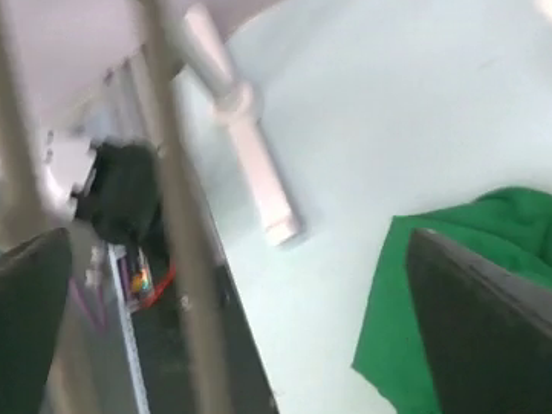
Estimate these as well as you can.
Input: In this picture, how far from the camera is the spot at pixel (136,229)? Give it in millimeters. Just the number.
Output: 537
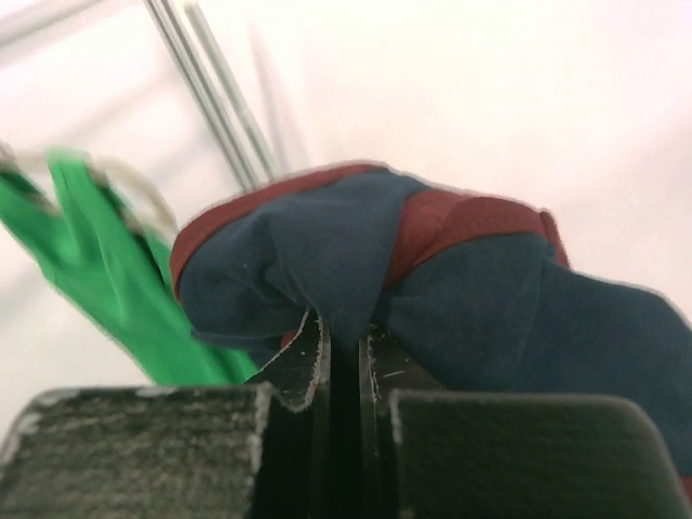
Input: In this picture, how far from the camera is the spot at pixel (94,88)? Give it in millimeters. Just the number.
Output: 614
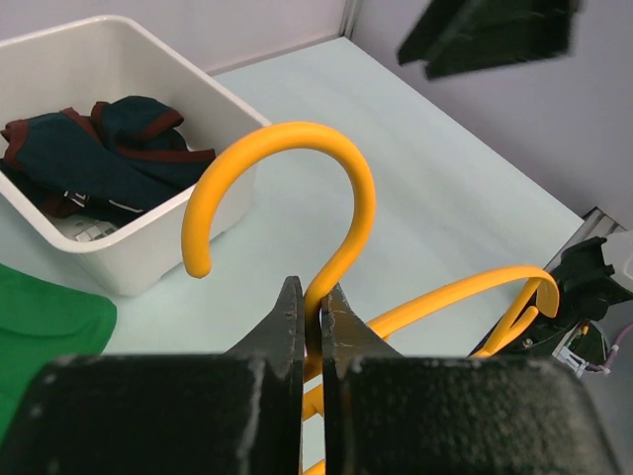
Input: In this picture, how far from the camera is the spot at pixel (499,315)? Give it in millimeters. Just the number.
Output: 596
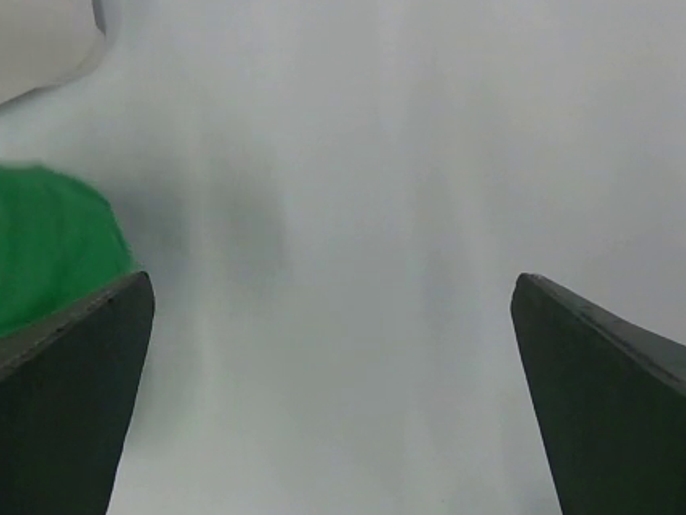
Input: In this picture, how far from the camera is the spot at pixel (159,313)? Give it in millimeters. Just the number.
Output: 437
